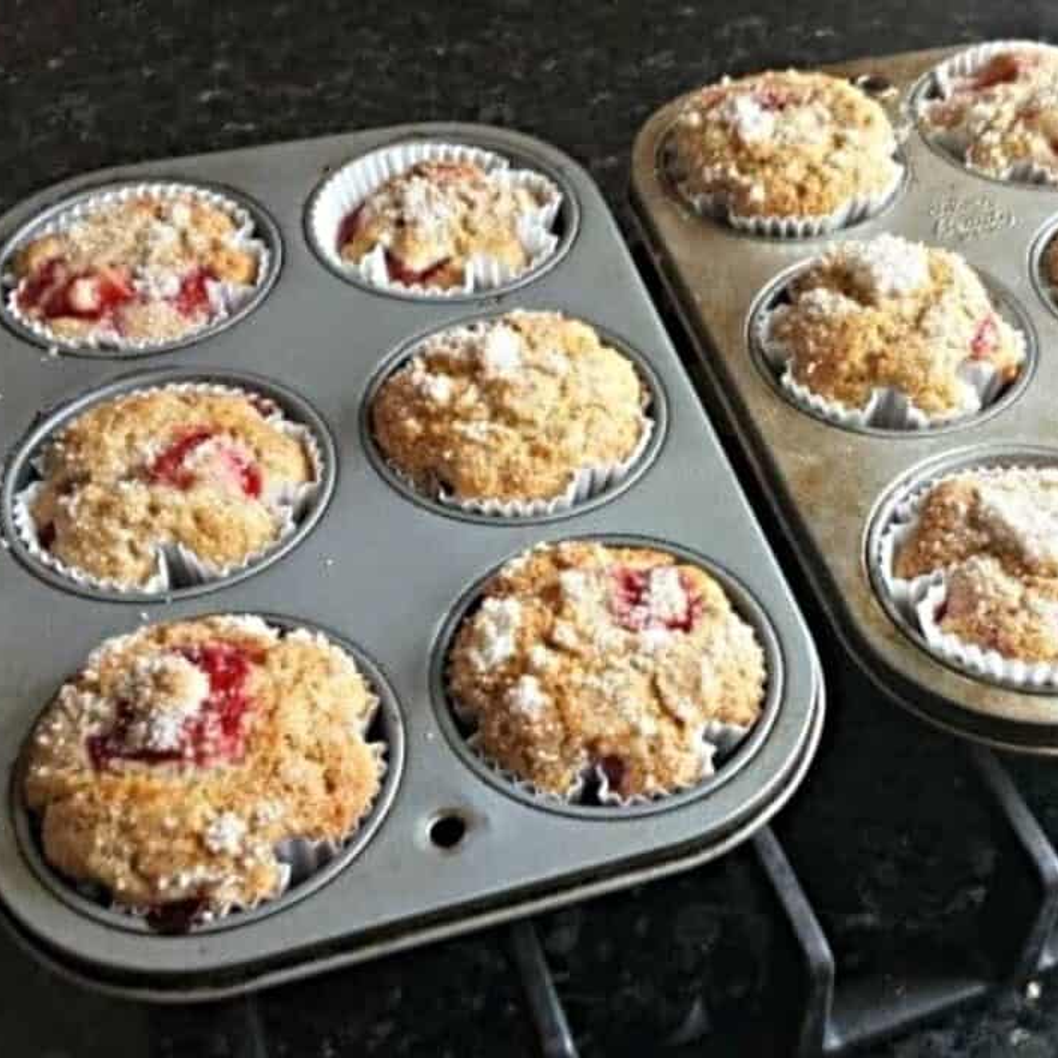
[INFO] distance between the metal muffin tin seen at (353, 597) and the point at (89, 624): 5 centimetres
[INFO] the metal muffin tin seen at (353, 597) observed depth: 50 centimetres
[INFO] straight-line distance the white paper liner seen at (992, 660) to the muffin cup well seen at (290, 851): 14 centimetres
